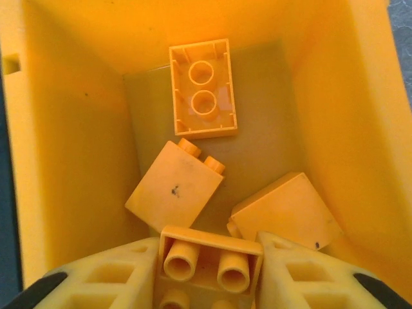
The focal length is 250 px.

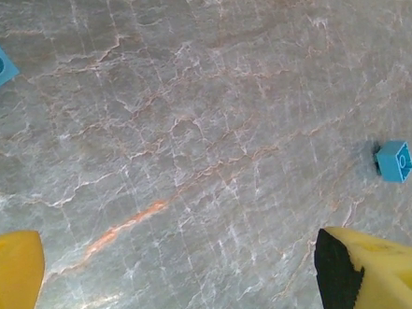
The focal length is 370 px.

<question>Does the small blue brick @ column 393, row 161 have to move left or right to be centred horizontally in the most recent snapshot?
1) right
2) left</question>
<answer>2</answer>
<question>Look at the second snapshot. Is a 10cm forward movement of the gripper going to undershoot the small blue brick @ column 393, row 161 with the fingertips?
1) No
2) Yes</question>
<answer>2</answer>
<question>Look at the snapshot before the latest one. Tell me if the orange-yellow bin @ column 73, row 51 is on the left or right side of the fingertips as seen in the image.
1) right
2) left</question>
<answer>2</answer>
